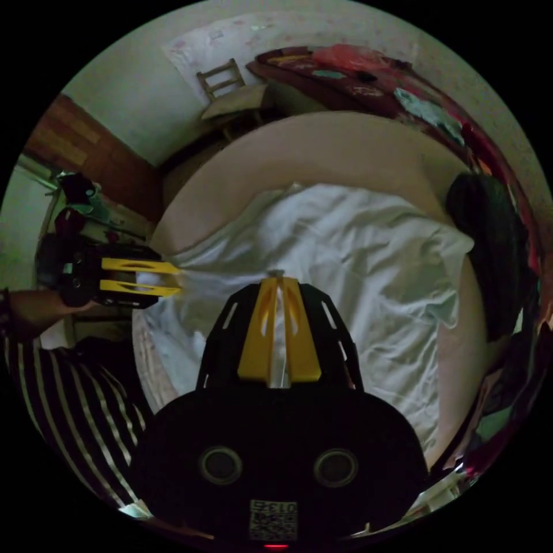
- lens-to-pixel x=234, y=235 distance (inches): 8.8
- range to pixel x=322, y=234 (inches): 7.6
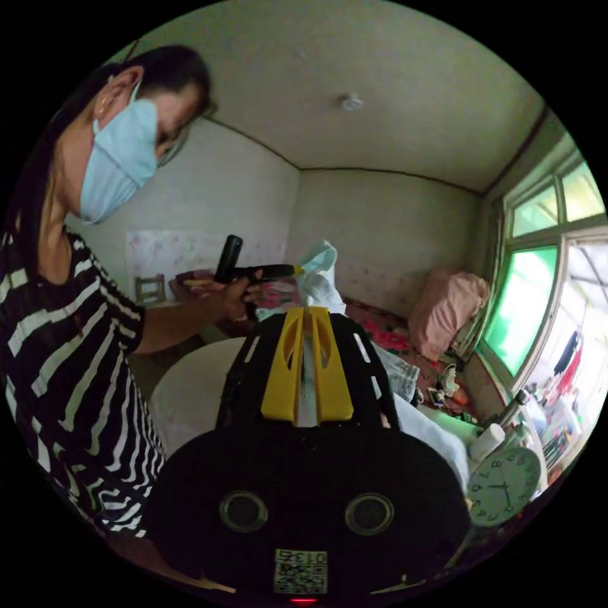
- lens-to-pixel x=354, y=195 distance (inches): 82.2
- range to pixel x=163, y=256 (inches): 60.6
